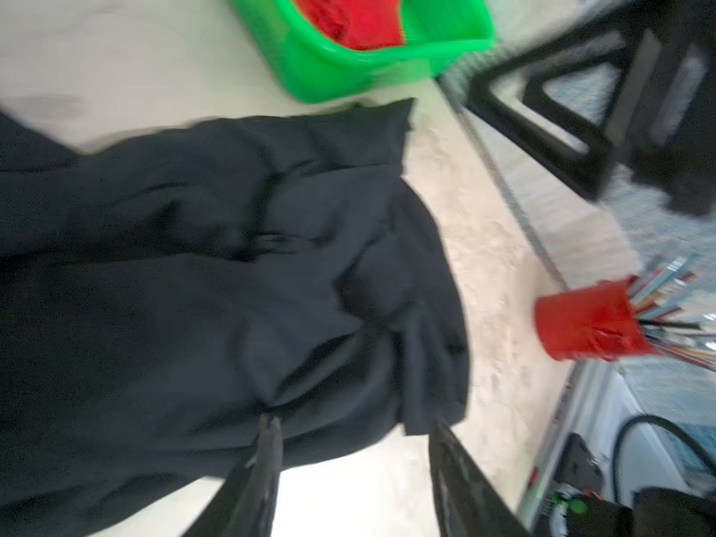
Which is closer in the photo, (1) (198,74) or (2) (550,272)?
(1) (198,74)

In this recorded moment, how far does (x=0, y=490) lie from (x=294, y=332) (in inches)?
6.44

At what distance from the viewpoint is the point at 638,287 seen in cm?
35.4

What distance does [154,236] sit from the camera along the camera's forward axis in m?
0.215

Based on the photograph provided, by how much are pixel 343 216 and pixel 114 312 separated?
7.54 inches

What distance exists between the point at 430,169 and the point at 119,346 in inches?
15.02

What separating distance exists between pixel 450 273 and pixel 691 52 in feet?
0.940

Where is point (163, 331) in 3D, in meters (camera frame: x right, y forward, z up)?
(-0.119, 0.184, -0.036)

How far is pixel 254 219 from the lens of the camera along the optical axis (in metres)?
0.267

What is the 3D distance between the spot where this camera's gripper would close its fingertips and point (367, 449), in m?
0.195

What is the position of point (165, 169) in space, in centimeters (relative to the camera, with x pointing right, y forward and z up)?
(-15.3, 23.5, 7.3)

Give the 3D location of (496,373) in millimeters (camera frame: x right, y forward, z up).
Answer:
(168, 369, -118)

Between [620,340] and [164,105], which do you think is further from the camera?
[620,340]

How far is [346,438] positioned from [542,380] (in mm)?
315

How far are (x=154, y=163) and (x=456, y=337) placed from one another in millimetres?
321

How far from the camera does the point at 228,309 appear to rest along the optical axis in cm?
20.1

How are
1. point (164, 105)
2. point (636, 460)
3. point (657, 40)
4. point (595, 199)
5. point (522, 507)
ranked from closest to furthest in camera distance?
point (657, 40) → point (595, 199) → point (164, 105) → point (522, 507) → point (636, 460)

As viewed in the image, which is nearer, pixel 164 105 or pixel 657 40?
pixel 657 40

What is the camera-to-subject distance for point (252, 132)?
285mm

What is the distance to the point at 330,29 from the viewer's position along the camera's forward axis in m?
0.336

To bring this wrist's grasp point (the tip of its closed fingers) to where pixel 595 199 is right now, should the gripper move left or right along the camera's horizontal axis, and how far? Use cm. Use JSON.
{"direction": "right", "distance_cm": 9.4}

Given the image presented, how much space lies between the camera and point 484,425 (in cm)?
33.6

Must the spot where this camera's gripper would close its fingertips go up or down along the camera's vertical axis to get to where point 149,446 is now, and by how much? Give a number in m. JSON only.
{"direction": "down", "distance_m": 0.049}

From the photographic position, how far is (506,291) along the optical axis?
423 millimetres

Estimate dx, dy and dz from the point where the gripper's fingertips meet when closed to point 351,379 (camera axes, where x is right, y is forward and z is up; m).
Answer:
(-0.004, 0.129, -0.028)

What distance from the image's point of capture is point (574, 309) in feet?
1.286

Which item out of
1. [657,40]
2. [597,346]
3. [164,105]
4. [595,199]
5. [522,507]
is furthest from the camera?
[597,346]
